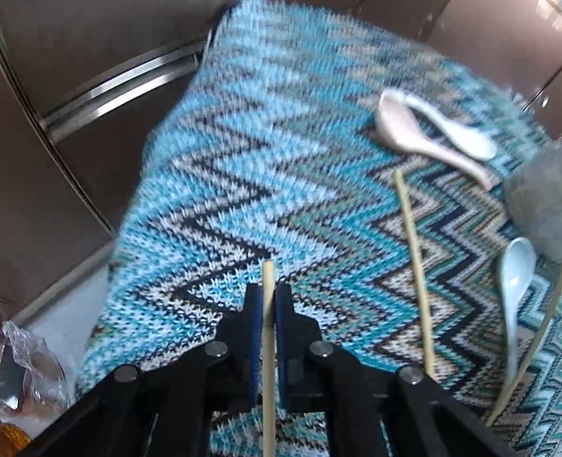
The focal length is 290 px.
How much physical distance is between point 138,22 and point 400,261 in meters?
0.32

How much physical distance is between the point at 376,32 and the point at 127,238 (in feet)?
1.20

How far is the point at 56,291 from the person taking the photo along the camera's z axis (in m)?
0.47

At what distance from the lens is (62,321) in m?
0.48

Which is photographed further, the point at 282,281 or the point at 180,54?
the point at 180,54

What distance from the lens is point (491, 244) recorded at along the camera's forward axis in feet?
0.68

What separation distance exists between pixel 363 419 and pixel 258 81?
235mm

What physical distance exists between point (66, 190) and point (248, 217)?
0.976ft

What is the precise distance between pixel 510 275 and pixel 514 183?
0.322ft

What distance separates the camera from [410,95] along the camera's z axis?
0.837ft

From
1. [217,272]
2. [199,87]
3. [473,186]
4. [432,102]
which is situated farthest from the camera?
[432,102]

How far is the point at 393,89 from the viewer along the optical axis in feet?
0.83

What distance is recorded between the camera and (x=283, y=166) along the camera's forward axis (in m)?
0.19

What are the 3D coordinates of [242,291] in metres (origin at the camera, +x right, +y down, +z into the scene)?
(-0.021, 0.034, 0.155)

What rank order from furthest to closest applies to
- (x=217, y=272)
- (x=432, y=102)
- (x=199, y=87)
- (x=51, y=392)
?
(x=51, y=392)
(x=432, y=102)
(x=199, y=87)
(x=217, y=272)

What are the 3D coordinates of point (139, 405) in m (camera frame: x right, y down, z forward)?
(-0.038, 0.050, 0.063)

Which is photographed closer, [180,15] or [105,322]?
[105,322]

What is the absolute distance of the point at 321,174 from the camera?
0.19m

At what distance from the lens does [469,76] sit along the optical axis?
0.32 metres

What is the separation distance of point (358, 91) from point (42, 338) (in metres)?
0.73

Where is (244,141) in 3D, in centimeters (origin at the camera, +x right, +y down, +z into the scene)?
(-2.5, -5.9, 19.1)

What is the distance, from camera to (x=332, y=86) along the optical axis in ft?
0.77

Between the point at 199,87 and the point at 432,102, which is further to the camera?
the point at 432,102
